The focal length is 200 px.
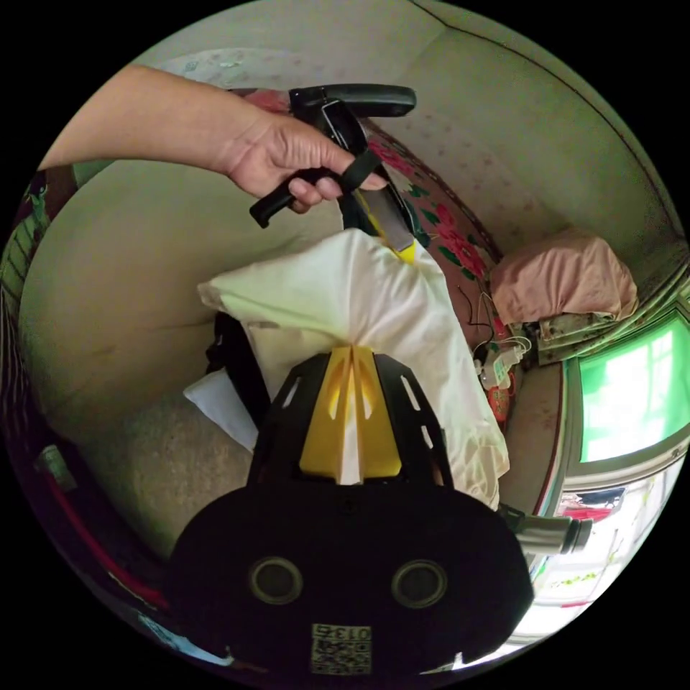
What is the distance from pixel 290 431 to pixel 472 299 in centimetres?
94.7

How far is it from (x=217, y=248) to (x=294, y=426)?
1.240 feet

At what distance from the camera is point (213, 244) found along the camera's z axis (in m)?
0.293

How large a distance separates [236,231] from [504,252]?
6.977 ft

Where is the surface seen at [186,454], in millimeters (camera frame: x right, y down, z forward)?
(-184, 118, 170)

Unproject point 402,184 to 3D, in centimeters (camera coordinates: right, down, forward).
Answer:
(31.9, -96.8, 90.7)

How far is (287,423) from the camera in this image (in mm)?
73

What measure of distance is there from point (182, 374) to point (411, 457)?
306mm

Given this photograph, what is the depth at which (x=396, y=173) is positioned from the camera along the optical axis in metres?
0.950

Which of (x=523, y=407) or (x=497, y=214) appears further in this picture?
(x=497, y=214)

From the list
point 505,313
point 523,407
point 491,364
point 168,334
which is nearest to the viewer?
point 168,334

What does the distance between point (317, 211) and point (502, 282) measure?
998 mm

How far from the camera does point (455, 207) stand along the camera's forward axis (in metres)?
1.238

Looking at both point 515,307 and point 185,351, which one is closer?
point 185,351

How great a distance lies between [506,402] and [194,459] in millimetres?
939

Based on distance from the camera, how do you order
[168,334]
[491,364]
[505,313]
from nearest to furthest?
[168,334] < [491,364] < [505,313]

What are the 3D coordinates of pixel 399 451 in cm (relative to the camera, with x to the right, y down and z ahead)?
(1.8, 3.4, 6.4)

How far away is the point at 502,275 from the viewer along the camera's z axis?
856 mm

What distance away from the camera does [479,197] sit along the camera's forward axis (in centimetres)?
130.7

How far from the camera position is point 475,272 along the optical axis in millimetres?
913

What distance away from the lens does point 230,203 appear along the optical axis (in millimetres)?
330

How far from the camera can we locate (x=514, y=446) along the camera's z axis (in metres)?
0.554

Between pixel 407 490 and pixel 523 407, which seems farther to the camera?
pixel 523 407
